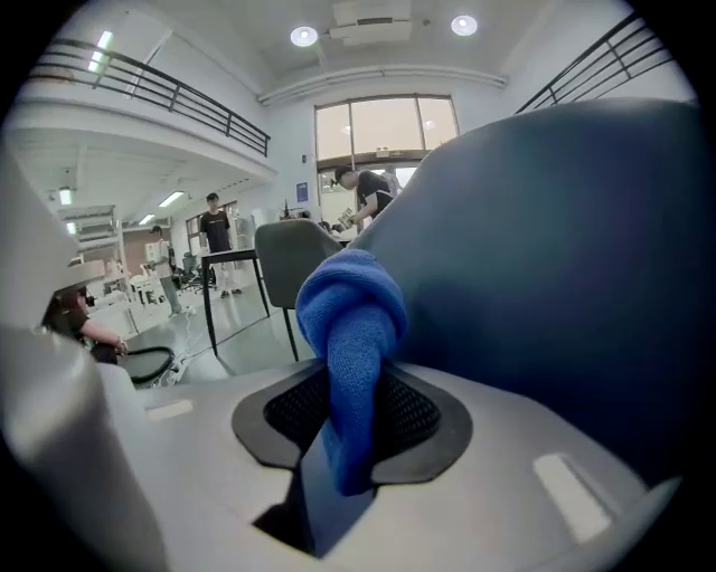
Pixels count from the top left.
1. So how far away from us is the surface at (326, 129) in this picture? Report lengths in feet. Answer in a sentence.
Looking through the camera, the surface at (326, 129) is about 10.4 feet away.
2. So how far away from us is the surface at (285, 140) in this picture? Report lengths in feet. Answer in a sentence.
Looking through the camera, the surface at (285, 140) is about 10.2 feet away.
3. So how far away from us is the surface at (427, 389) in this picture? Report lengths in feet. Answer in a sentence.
Looking through the camera, the surface at (427, 389) is about 0.2 feet away.
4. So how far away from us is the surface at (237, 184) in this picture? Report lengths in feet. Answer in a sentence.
Looking through the camera, the surface at (237, 184) is about 10.7 feet away.
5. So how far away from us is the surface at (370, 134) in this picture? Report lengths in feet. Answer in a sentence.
Looking through the camera, the surface at (370, 134) is about 10.2 feet away.
